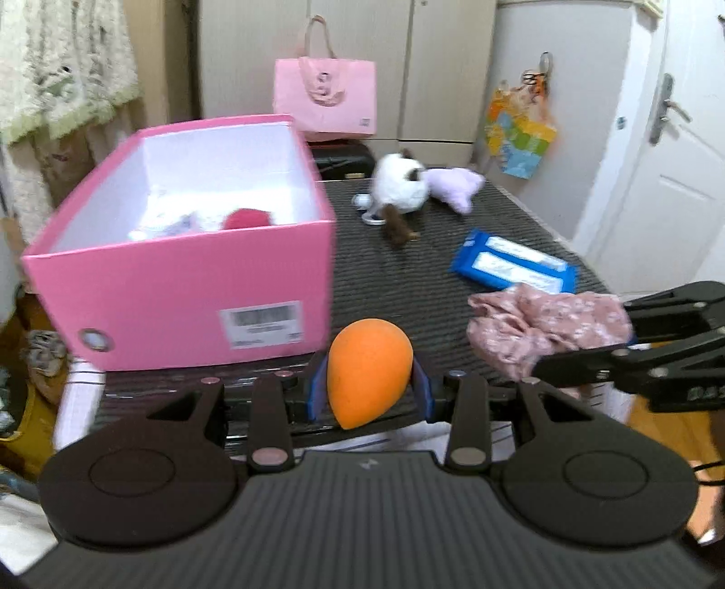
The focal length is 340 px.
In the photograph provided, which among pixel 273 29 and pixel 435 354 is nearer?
pixel 435 354

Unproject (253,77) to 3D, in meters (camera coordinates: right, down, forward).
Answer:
(-0.363, -0.655, 0.904)

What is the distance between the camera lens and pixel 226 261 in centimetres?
17.1

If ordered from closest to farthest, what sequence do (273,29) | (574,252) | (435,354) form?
(435,354)
(574,252)
(273,29)

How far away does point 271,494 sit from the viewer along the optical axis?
4.7 centimetres

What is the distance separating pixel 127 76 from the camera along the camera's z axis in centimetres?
72.3

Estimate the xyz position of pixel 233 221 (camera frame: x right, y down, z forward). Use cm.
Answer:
(-12.9, -5.7, 30.6)

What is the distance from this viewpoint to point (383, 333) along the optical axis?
14.6 centimetres

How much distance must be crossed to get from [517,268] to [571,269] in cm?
7.0

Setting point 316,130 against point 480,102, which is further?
point 480,102

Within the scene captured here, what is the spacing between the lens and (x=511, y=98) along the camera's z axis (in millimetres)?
878

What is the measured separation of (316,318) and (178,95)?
4.205ft

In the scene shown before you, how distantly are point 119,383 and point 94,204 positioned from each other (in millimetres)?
159

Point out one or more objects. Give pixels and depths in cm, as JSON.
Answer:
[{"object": "pink box", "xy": [181, 299], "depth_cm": 17.8}, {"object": "orange sponge", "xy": [369, 375], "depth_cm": 13.3}]

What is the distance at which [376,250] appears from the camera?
0.359 meters

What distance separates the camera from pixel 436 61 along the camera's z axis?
1.025 m

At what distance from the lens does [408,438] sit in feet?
0.652

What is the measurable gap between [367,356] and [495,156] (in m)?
1.049
